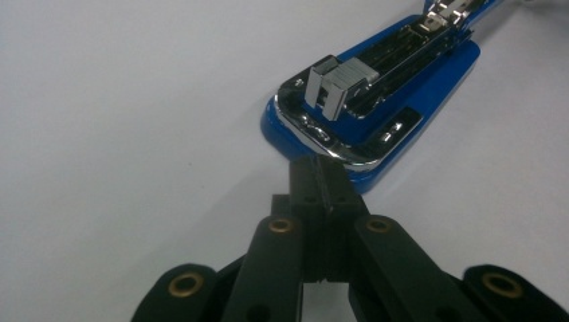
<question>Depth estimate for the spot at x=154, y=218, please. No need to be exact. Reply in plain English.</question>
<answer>The depth of the spot at x=154, y=218 is 0.11 meters.</answer>
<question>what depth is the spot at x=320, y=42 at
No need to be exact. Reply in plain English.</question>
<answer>Relative to the camera, the spot at x=320, y=42 sits at a depth of 0.17 meters.</answer>
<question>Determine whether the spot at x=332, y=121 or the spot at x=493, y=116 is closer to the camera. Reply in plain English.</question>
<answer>Comparing the spot at x=332, y=121 with the spot at x=493, y=116, the nearer to the camera is the spot at x=332, y=121.</answer>
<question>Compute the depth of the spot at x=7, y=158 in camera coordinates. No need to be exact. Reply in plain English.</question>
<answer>The depth of the spot at x=7, y=158 is 0.11 meters.</answer>
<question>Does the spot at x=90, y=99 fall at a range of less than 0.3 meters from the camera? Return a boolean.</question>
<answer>True</answer>
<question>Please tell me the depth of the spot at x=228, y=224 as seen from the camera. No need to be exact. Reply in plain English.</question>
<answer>Seen from the camera, the spot at x=228, y=224 lies at a depth of 0.11 meters.</answer>
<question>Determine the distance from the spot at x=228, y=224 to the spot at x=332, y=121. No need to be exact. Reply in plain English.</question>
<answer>A straight line from the spot at x=228, y=224 to the spot at x=332, y=121 would be 0.06 meters long.</answer>
